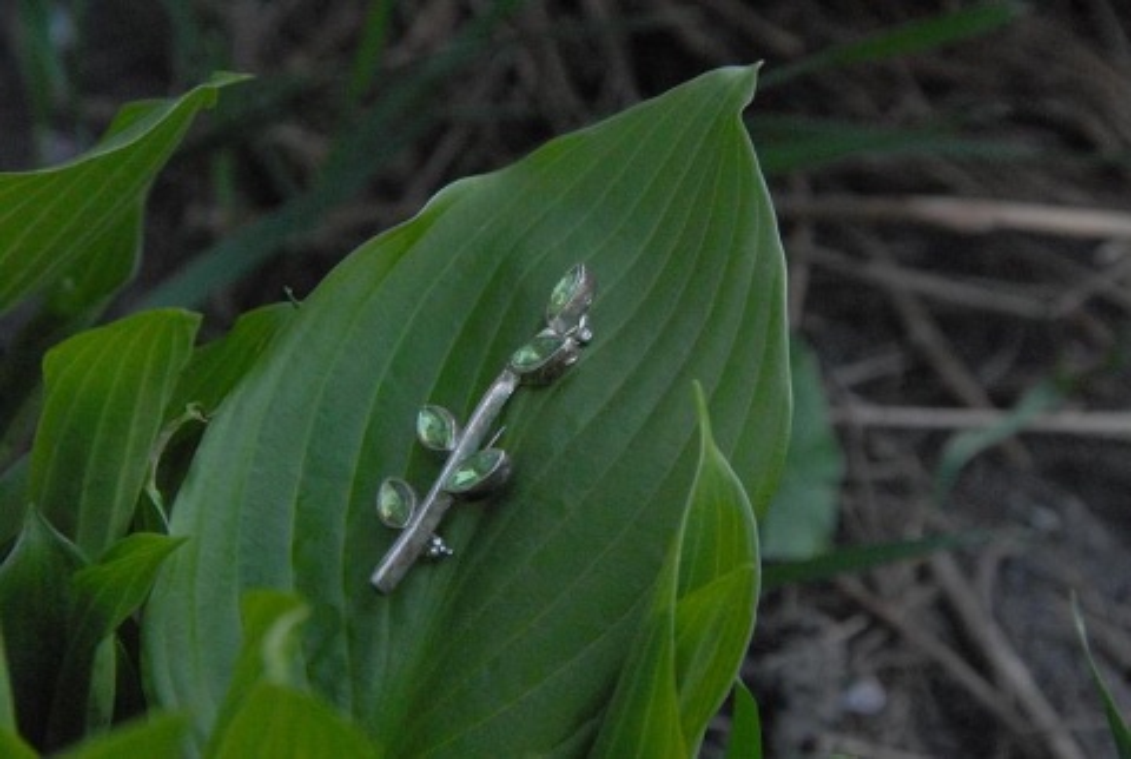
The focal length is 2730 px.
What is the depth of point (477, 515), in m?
0.41
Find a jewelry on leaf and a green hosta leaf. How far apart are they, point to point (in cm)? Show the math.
Jewelry on leaf: at (467, 441), depth ~ 40.6 cm
Green hosta leaf: at (104, 423), depth ~ 41.7 cm
Difference in the image plane ~ 5.6 cm
Depth difference = 41.7 - 40.6 = 1.1 cm
Straight-line distance = sqrt(difference in the image plane**2 + depth difference**2) = sqrt(5.6**2 + 1.1**2) = 5.7 cm
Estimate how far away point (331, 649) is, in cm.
40.2
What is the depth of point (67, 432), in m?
0.42
